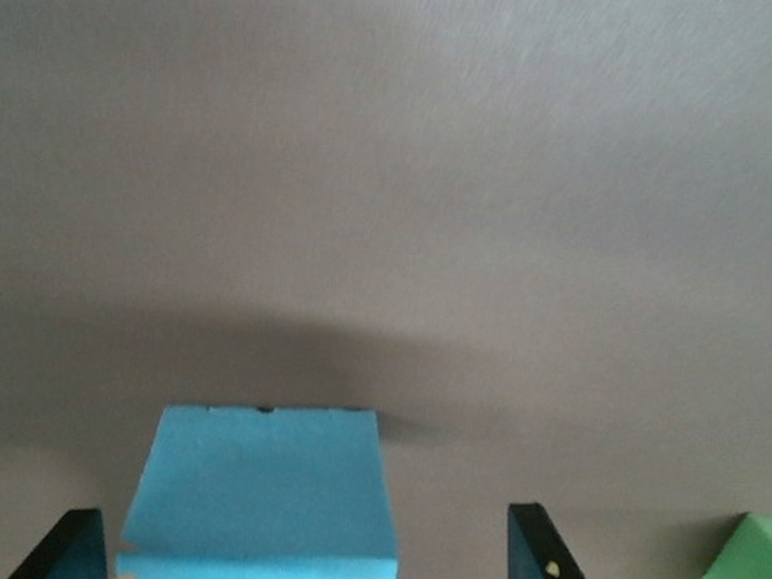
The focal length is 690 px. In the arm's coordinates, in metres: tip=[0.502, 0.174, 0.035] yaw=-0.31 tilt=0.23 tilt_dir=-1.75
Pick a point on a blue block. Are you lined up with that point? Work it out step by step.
Blue block: pixel (257, 537)
Where the gripper would land: (307, 514)
Error right in the image ≈ -0.011 m
Error up in the image ≈ 0.002 m
Image right, in the arm's axes = (cos(yaw), sin(yaw)) = (cos(-0.31), sin(-0.31)) = (0.952, -0.305)
Image up, in the arm's axes = (-sin(yaw), cos(yaw)) = (0.305, 0.952)
Move = error right × image right + error up × image up = -0.011 × (0.952, -0.305) + 0.002 × (0.305, 0.952) = (-0.010, 0.005) m
Goal = tip + move = (0.502, 0.174) + (-0.010, 0.005) = (0.492, 0.179) m
Length of the move = √((-0.010)² + 0.005²) = 0.011 m
Lined up (within 0.02 m)? 0.011 < 0.02, so yes
